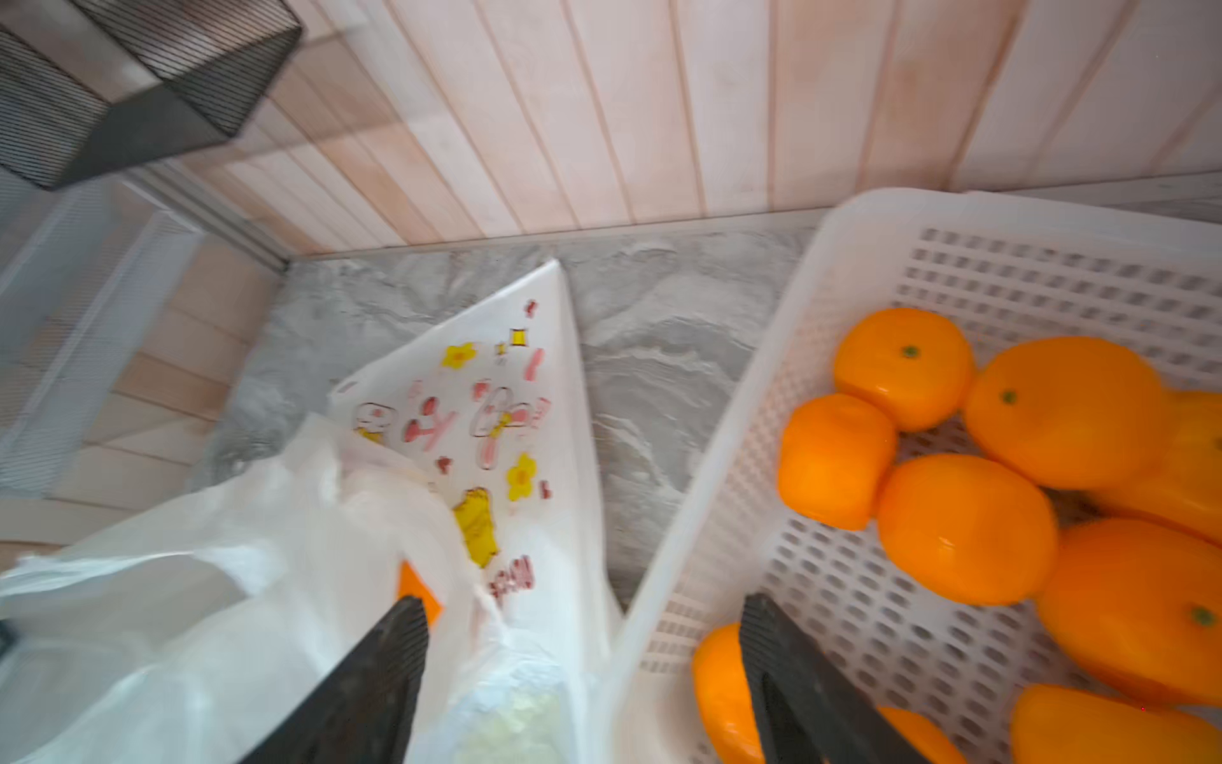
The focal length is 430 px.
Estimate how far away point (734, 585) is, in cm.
29.2
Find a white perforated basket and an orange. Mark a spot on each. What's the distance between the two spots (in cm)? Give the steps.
White perforated basket: at (1028, 268), depth ≈ 24.7 cm
Orange: at (965, 516), depth ≈ 21.7 cm
Gap across the image ≈ 14.0 cm
Depth gap = 24.7 − 21.7 = 3.0 cm
Total distance = √(gap across the image² + depth gap²) = √(14.0² + 3.0²) = 14.3 cm
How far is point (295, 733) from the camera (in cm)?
6.0
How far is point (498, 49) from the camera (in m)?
0.37
